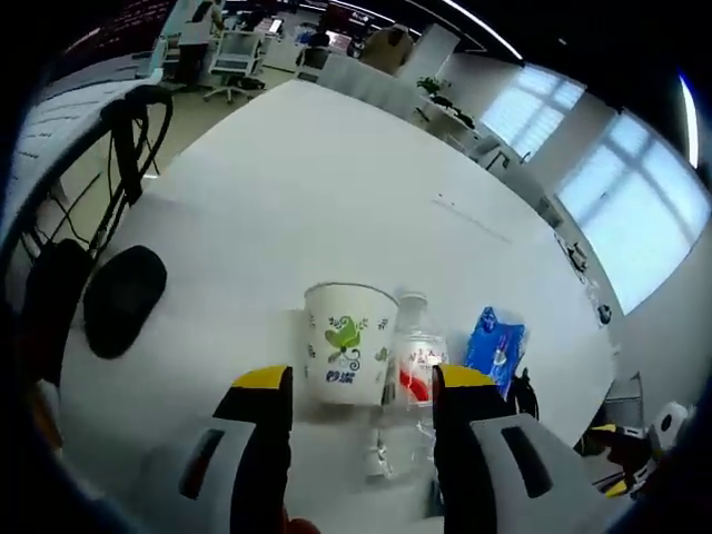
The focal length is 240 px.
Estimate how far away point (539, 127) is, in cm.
222.4
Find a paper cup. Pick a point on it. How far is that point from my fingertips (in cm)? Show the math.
Where the fingertips would meet: pixel (358, 355), depth: about 12.4 cm
Paper cup: pixel (352, 316), depth: about 14.7 cm
Ahead = object depth - fingertip depth = 14.7 - 12.4 = 2.3 cm
Right of the fingertips: about -0.4 cm
Down from the fingertips: about -1.8 cm
Straight-line distance = sqrt(ahead^2 + right^2 + down^2) = sqrt(2.3^2 + (-0.4)^2 + (-1.8)^2) = 2.9 cm
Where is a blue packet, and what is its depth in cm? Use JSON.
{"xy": [495, 347], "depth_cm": 22.8}
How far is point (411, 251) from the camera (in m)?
0.31
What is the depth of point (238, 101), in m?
1.94
